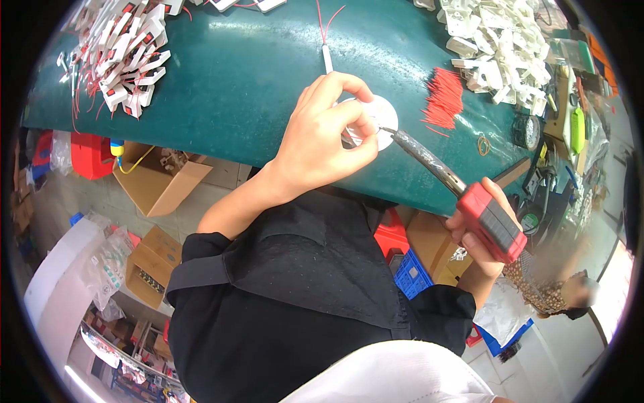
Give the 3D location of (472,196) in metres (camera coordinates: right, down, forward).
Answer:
(0.122, -0.005, 0.140)

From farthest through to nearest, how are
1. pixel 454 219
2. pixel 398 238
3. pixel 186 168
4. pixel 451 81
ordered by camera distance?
pixel 398 238 > pixel 186 168 > pixel 451 81 > pixel 454 219

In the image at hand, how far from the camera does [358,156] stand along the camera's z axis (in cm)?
18.8

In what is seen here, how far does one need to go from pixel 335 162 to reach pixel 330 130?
0.03 metres

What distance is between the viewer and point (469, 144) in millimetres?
301

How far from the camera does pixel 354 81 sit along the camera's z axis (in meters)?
0.17

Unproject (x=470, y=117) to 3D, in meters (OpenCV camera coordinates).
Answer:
(0.261, -0.153, 0.279)

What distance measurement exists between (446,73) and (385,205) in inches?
14.13

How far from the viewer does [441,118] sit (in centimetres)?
27.5

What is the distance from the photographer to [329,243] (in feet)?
0.95

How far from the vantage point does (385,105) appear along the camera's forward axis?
204 mm

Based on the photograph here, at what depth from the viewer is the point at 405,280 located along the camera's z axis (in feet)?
3.48

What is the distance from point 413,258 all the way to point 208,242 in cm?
107.4

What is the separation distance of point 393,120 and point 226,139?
0.732 feet

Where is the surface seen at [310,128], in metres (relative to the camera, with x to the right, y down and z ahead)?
(-0.012, -0.060, 0.160)

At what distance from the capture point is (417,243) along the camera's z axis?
1.07 meters

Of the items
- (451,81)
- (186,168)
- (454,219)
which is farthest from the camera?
(186,168)

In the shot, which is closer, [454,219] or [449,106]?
[454,219]

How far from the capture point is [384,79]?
249mm

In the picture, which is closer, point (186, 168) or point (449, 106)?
point (449, 106)

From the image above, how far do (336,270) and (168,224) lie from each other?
128.7 centimetres

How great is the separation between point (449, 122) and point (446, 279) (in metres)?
0.76

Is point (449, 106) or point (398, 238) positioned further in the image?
point (398, 238)
